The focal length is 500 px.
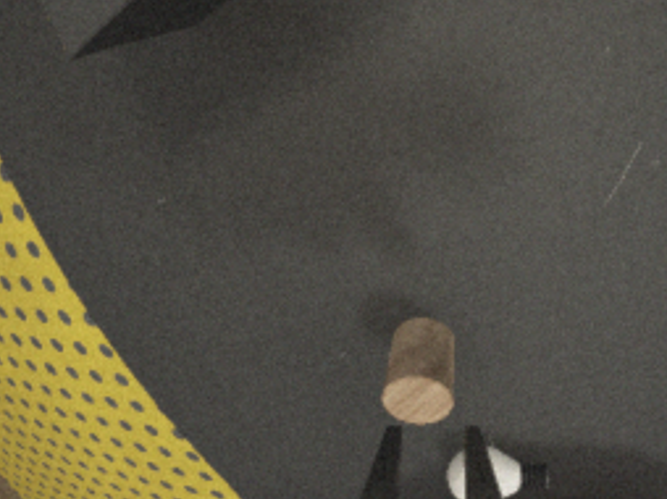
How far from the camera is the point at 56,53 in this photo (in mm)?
169

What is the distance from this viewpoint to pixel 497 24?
0.13 meters

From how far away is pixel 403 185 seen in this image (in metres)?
0.16

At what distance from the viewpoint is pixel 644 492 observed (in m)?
0.22

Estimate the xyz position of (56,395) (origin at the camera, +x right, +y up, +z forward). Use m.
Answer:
(-0.183, -0.096, 0.290)

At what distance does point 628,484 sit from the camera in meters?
0.22

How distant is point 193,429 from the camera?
10.35 inches

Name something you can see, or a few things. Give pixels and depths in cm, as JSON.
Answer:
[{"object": "cylinder", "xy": [421, 371], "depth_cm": 16.3}, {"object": "bulb", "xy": [505, 471], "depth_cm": 20.0}]

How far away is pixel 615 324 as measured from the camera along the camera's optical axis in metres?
0.17

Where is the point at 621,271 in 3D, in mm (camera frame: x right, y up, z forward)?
(103, -10, 161)

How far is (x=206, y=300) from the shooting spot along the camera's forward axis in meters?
0.21
